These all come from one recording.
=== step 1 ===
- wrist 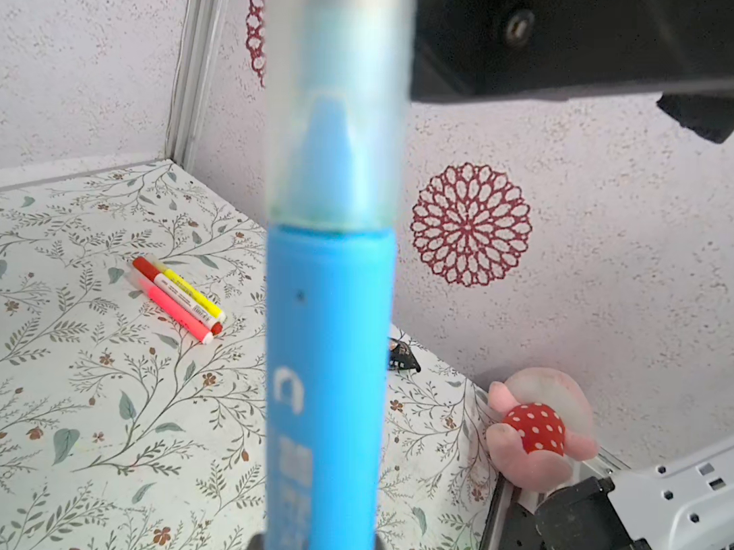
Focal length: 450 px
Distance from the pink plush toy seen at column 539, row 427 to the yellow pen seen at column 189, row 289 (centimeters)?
distance from the yellow pen seen at column 189, row 289 to the pink plush toy seen at column 539, row 427 is roughly 45.3 centimeters

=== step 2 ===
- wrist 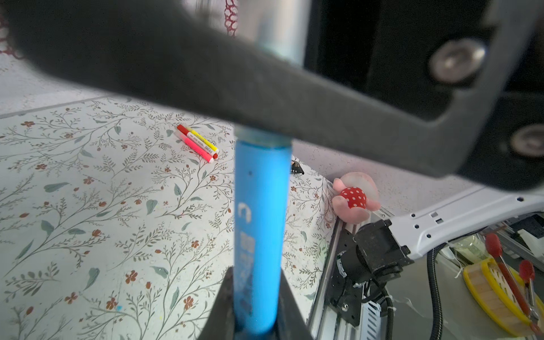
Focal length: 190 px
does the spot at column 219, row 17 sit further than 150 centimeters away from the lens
no

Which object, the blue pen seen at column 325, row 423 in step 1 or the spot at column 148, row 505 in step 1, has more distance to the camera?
Of the blue pen seen at column 325, row 423 in step 1 and the spot at column 148, row 505 in step 1, the camera is farther from the spot at column 148, row 505 in step 1.

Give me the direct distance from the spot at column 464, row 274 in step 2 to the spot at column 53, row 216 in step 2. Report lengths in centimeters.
The spot at column 53, row 216 in step 2 lies at a distance from the spot at column 464, row 274 in step 2 of about 99.9 centimeters.

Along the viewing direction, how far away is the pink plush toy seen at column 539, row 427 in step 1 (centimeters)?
The z-distance from the camera to the pink plush toy seen at column 539, row 427 in step 1 is 55.6 centimeters.

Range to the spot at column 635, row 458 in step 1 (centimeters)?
The scene depth at the spot at column 635, row 458 in step 1 is 67.6 centimeters.

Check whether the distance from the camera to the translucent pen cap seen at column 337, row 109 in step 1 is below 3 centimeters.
no

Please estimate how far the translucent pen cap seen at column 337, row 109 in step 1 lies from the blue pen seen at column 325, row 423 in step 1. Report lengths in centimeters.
The distance of the translucent pen cap seen at column 337, row 109 in step 1 from the blue pen seen at column 325, row 423 in step 1 is about 3.4 centimeters.

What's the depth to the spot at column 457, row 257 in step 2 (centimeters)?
From the lens, the spot at column 457, row 257 in step 2 is about 61.1 centimeters away.

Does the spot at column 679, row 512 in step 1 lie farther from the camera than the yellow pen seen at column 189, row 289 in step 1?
no

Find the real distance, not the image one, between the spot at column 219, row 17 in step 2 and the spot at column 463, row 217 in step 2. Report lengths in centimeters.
The distance from the spot at column 219, row 17 in step 2 to the spot at column 463, row 217 in step 2 is 80.5 centimeters.

